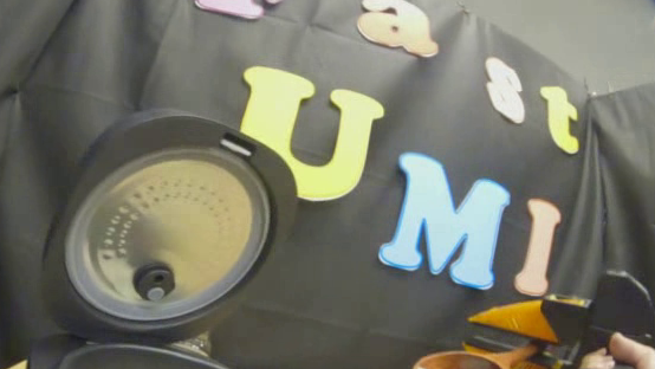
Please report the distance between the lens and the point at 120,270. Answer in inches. 12.9 in.
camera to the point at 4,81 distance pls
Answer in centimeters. 64.7 cm.
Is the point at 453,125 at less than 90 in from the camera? Yes.
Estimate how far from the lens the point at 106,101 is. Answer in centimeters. 83.6 cm.
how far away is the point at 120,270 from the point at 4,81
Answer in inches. 30.0 in.
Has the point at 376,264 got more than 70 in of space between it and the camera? No.
